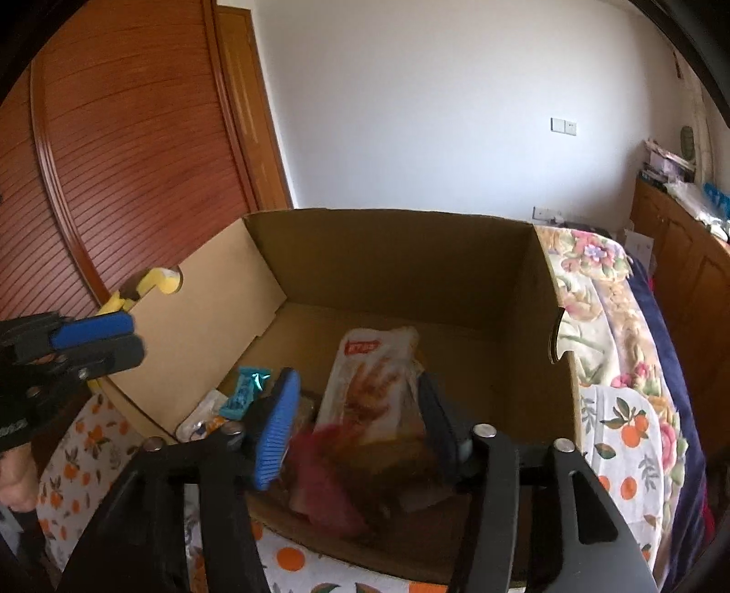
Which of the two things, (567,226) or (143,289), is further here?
(567,226)

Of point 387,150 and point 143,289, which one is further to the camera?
point 387,150

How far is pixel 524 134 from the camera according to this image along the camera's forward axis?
3.985 feet

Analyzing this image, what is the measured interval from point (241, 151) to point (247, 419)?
1.107 m

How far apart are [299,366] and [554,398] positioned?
9.03 inches

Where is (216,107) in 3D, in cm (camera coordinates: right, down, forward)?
(-51.3, -70.4, 74.2)

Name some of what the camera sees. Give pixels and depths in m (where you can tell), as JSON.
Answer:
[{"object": "large white snack bag", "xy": [374, 379], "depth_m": 0.217}, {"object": "pink packet", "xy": [320, 488]}]

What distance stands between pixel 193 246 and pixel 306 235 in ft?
2.410

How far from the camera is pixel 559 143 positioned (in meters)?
1.145

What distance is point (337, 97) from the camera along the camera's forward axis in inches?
58.01

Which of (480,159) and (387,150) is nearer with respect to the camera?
(480,159)

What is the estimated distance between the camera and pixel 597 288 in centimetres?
62.8

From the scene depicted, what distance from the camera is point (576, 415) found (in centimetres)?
7.4

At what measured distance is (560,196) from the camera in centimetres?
134.2

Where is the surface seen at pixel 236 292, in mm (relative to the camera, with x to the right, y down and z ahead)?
(-133, -11, 288)

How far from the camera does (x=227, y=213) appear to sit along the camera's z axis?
0.926 metres

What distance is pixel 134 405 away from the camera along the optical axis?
0.173 metres

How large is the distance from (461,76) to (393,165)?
76.5cm
